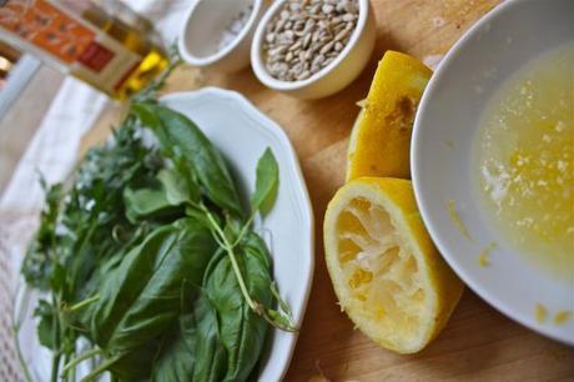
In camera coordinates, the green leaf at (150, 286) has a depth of 354 millimeters.
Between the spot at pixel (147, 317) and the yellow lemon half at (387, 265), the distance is 98 millimeters.
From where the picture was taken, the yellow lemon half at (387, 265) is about 314 millimeters away.
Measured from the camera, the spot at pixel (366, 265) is 316 millimeters away.
